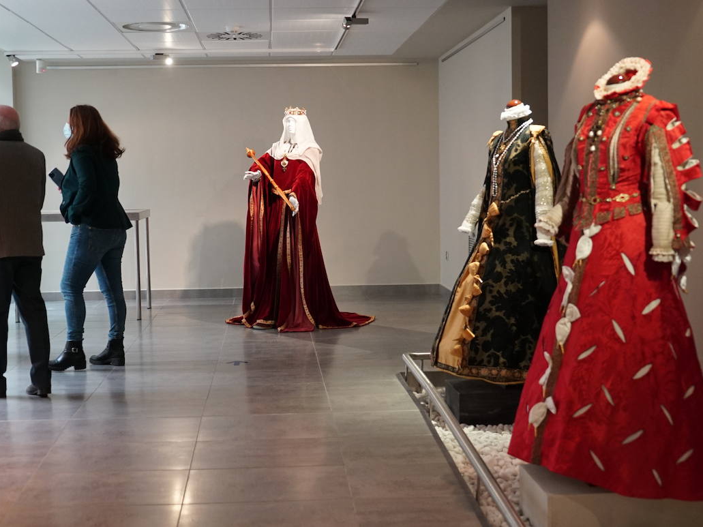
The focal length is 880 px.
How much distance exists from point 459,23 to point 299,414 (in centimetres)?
378

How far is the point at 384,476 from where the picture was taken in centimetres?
328

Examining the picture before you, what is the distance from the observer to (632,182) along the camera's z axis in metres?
2.65

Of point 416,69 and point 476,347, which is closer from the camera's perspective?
point 476,347

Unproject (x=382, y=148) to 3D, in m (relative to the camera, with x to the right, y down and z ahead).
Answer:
(0.31, -1.15, 8.86)

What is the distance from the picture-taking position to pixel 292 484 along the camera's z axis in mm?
3199

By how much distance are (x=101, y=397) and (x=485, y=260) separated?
6.93ft

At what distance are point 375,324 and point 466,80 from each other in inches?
89.3

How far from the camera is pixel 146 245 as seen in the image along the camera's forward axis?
27.6ft

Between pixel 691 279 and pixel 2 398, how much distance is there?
3.32 meters

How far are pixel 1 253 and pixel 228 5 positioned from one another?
8.49ft

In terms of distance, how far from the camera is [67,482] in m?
3.23

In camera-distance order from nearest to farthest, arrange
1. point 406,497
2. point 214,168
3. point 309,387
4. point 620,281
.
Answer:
1. point 620,281
2. point 406,497
3. point 309,387
4. point 214,168

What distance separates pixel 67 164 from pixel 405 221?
3.39 metres

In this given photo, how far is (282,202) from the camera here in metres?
6.71

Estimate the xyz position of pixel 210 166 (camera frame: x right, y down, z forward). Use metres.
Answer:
(-1.40, -0.96, 8.71)

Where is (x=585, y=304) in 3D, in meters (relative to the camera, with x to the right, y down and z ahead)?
(0.70, 0.12, 2.65)

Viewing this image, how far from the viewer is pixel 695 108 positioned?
3107 millimetres

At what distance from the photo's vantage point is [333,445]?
145 inches

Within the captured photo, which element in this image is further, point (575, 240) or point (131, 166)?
point (131, 166)

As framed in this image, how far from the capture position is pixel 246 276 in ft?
22.6

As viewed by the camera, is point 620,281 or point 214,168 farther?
point 214,168

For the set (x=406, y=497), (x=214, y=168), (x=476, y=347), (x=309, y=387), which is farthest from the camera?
(x=214, y=168)
